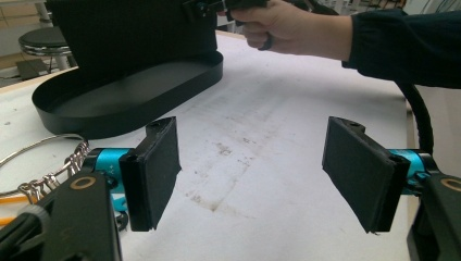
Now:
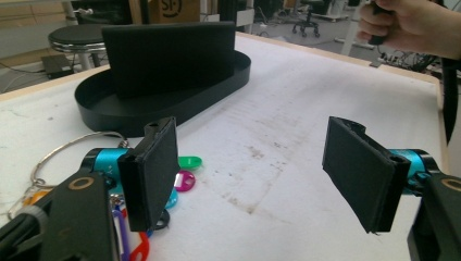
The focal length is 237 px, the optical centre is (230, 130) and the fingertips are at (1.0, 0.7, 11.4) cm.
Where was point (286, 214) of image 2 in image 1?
[250, 210]
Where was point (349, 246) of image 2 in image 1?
[312, 237]
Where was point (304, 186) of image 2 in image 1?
[271, 180]
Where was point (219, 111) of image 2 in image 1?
[188, 109]
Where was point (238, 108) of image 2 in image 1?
[209, 105]
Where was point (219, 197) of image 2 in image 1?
[182, 195]
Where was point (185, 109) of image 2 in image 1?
[154, 107]
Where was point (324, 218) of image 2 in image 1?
[289, 211]
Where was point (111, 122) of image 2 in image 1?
[73, 124]
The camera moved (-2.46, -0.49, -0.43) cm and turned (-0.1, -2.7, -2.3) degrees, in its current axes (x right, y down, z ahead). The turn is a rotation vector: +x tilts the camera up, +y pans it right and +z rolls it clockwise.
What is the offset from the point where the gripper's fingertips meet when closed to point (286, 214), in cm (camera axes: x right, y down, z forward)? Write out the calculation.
Match in image 1: (250, 210)
Lens distortion: small
Without the rotation = (250, 210) rotated by (0.1, 2.7, 2.3) degrees = (258, 211)
Disparity in x = 258 - 286 = -28 px
Pixels from centre = 258 - 230 = 28 px
Depth = (focal length · move right - pixels from centre · move ahead) / disparity = (237 · (-2.46) - 28 · (-0.43)) / (-28) = (-583.02 - (-12.04)) / (-28) = -570.98 / (-28) = 20.4 cm
Right of the camera = (x - centre x) · depth / focal length = (286 - 230) · 20.4 / 237 = 4.8 cm
Down from the camera = (y - centre y) · depth / focal length = (214 - 130) · 20.4 / 237 = 7.2 cm
Offset = (right, down, depth) - fingertips = (4.8, 7.2, 20.4) - (1.0, 0.7, 11.4) = (3.8, 6.5, 9.0) cm
Would closing now pinch that exact spot? no
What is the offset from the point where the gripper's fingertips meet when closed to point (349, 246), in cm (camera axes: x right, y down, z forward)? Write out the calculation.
Match in image 1: (312, 237)
Lens distortion: small
Without the rotation = (312, 237) rotated by (0.1, 2.7, 2.3) degrees = (320, 242)
Disparity in x = 320 - 349 = -29 px
Pixels from centre = 320 - 230 = 90 px
Depth = (focal length · move right - pixels from centre · move ahead) / disparity = (237 · (-2.46) - 90 · (-0.43)) / (-29) = (-583.02 - (-38.7)) / (-29) = -544.32 / (-29) = 18.8 cm
Right of the camera = (x - centre x) · depth / focal length = (349 - 230) · 18.8 / 237 = 9.4 cm
Down from the camera = (y - centre y) · depth / focal length = (246 - 130) · 18.8 / 237 = 9.2 cm
Offset = (right, down, depth) - fingertips = (9.4, 9.2, 18.8) - (1.0, 0.7, 11.4) = (8.4, 8.5, 7.4) cm
Would closing now pinch that exact spot? no
